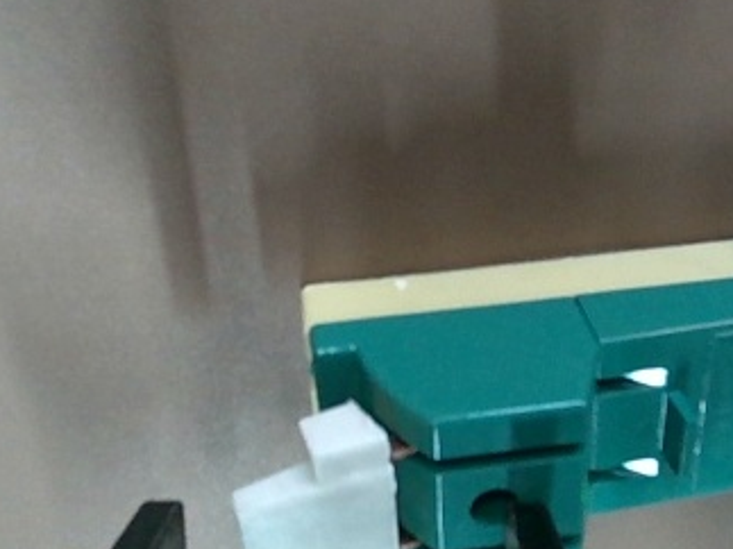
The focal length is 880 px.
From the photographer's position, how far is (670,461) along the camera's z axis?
0.171 m

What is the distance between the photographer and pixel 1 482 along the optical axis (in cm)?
19.7

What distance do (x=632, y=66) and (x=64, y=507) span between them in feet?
0.507

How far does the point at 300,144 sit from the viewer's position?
0.544 feet

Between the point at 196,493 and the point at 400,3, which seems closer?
the point at 400,3

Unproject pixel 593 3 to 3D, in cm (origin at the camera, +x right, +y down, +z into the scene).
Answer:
(4.2, -5.0, 15.8)

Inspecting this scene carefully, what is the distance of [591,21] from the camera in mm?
160

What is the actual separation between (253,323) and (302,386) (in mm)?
19

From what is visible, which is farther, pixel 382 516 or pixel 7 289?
pixel 7 289

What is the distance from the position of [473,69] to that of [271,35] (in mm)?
38

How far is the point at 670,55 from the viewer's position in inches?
6.47

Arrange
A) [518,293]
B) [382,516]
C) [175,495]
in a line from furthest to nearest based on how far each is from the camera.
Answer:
[175,495], [518,293], [382,516]

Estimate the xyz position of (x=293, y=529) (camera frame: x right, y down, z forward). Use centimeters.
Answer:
(-1.2, 4.3, 14.9)

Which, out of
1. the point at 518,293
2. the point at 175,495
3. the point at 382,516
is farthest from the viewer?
the point at 175,495

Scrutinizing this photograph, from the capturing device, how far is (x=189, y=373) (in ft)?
0.615

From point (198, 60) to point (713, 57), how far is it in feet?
0.319

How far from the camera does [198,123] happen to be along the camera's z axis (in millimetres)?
162

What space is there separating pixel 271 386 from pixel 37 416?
0.050 meters

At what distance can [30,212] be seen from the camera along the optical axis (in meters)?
0.167

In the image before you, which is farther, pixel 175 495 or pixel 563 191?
pixel 175 495

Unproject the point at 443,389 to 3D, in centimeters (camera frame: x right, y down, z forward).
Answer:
(1.3, 1.9, 14.8)

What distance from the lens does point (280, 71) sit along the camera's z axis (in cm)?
15.9

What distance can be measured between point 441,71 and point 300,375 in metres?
0.072
